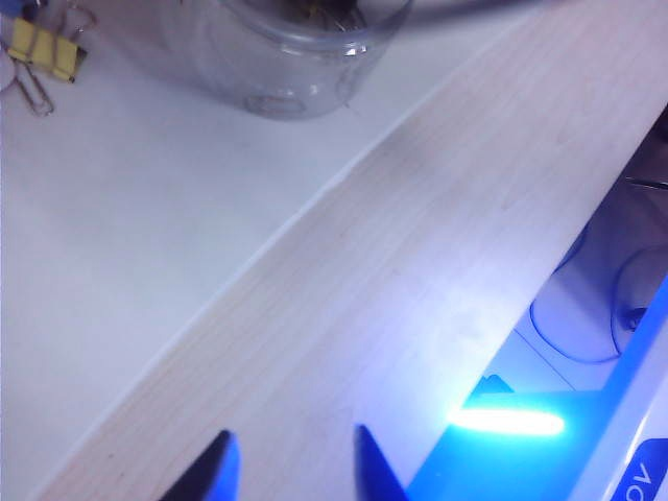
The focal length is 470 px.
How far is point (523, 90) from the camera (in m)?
0.366
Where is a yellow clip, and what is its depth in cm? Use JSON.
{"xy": [33, 42], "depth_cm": 19.7}
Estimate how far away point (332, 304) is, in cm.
28.7
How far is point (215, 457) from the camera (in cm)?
8.4
